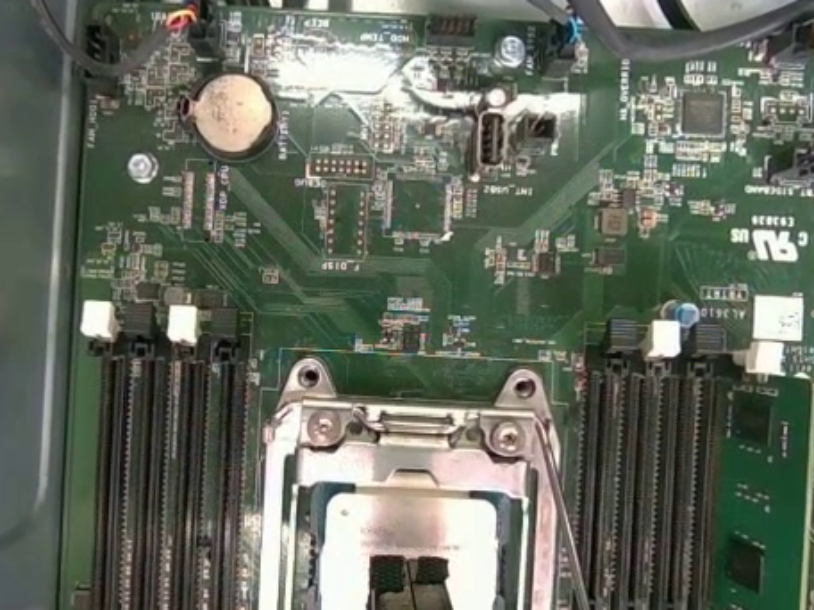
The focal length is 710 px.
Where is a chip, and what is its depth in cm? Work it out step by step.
Position in the image: (702, 107)
Edge pixels: (681, 114), (725, 114)
Size in the image = 725 - 681 = 44 px
Physical size ≈ 1.2 cm
Distance from the camera = focal length × physical size / size in the image = 710 × 1.2 / 44 = 19.4 cm
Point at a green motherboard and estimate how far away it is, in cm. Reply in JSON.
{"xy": [459, 202], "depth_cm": 18.5}
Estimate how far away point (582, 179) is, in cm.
18.5
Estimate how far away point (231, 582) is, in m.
0.182
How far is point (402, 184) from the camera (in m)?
0.185
